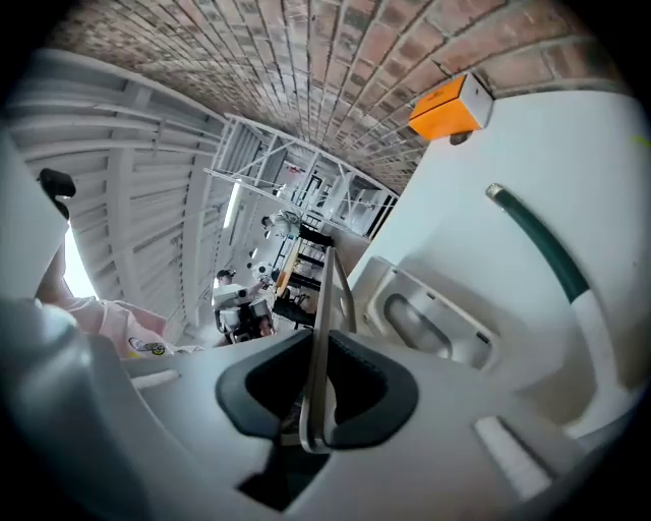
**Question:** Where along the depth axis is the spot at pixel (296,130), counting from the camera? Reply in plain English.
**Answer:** Looks like 1.042m.

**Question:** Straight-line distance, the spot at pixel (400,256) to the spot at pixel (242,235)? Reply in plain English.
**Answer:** ~4.461m

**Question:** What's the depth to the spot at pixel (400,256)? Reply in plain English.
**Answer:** Approximately 0.270m.

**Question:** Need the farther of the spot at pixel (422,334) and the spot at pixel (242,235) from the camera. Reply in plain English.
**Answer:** The more distant is the spot at pixel (242,235).

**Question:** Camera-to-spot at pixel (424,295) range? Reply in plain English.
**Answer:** I'd say 0.188m.

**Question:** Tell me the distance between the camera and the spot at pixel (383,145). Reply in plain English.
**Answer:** 0.623m or so.

